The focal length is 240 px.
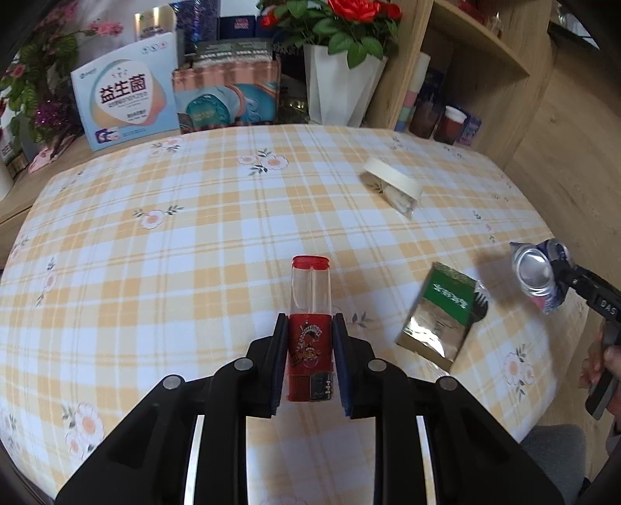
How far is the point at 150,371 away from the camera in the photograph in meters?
0.140

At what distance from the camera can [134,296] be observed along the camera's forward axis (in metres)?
0.173

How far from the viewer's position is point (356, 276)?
219 mm

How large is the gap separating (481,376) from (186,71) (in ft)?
1.939

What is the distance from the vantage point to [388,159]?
36.6 cm

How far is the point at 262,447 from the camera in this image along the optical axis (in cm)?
12.5

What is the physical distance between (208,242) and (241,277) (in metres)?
0.054

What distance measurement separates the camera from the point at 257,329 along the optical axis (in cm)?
17.8

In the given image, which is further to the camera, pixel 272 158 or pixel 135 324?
pixel 272 158

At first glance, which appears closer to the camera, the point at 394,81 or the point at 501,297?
the point at 501,297

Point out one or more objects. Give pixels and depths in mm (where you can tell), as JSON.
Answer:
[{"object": "checked tablecloth", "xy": [194, 241], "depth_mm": 217}, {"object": "red cap", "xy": [310, 262], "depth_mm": 138}, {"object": "clear wrapper", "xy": [392, 183]}]

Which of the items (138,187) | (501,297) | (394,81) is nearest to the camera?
(501,297)

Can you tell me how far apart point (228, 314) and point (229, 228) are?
9.1cm

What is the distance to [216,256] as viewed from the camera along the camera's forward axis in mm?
211

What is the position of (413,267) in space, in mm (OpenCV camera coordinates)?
(111, 10, 235)

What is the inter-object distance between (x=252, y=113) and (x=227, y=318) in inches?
14.63

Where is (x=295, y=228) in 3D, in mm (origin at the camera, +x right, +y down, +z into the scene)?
(-13, -30, 244)

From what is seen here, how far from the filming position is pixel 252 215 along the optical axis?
0.807ft
